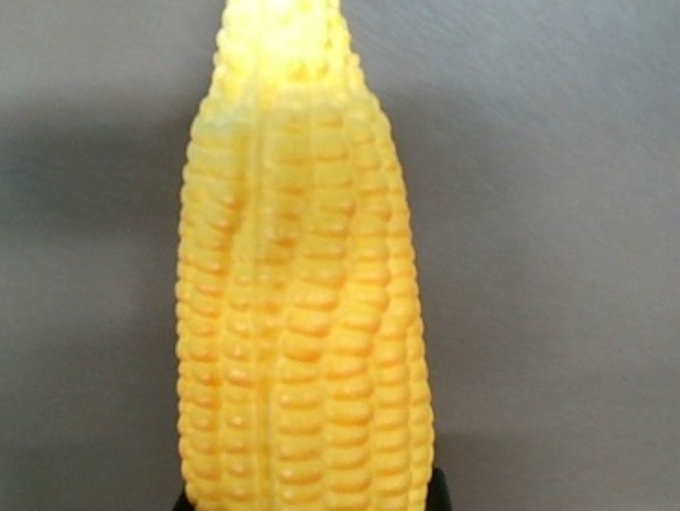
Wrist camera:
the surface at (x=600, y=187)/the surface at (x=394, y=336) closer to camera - the surface at (x=394, y=336)
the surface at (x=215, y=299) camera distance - 11.6 centimetres
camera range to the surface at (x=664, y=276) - 15.8 centimetres
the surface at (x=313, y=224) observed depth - 11.3 centimetres
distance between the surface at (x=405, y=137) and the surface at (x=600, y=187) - 4.4 centimetres
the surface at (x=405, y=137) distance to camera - 15.0 centimetres
